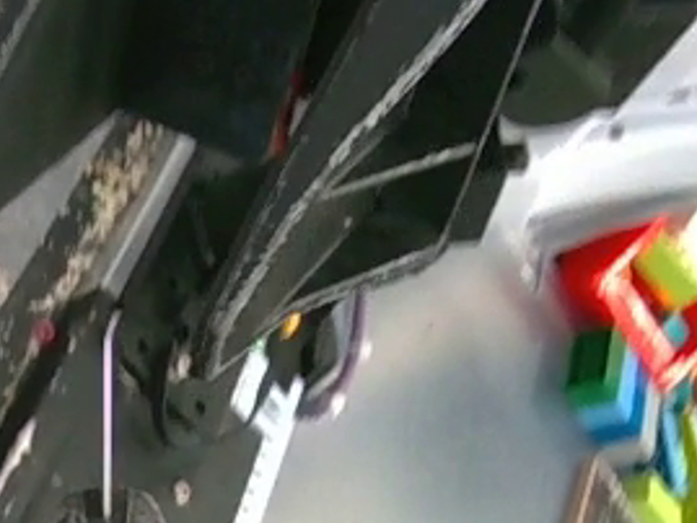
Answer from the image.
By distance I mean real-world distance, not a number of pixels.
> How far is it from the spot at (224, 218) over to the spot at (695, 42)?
about 21.4 cm
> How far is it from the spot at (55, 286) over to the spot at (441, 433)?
about 29.2 cm
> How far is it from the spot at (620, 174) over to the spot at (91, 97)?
about 27.5 cm
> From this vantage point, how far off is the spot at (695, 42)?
about 37.8 cm
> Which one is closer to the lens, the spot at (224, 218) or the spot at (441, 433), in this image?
the spot at (224, 218)
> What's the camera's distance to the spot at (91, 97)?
about 24.2 cm
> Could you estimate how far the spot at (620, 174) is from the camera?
about 46.7 cm
